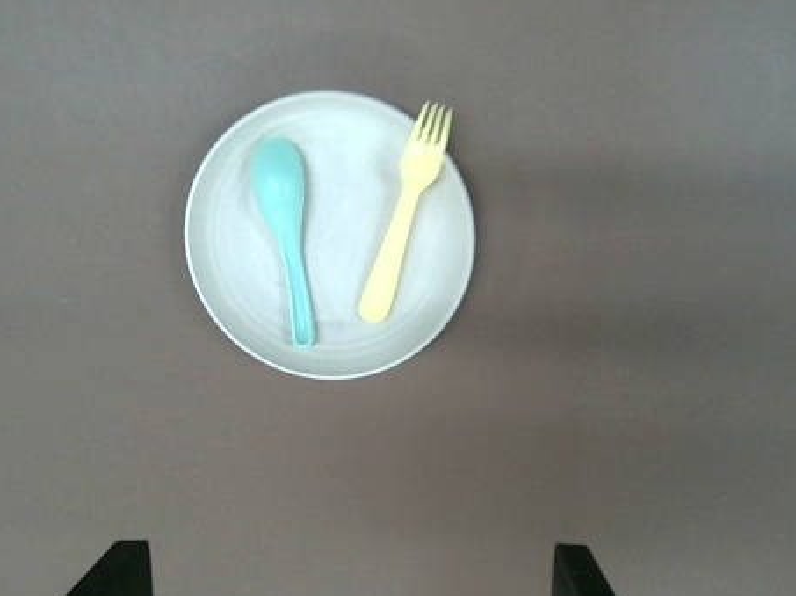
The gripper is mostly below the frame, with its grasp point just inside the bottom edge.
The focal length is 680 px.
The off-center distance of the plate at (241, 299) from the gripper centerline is four inches left.
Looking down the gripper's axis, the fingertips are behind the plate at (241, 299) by thirteen inches.
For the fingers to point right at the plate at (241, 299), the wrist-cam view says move up.
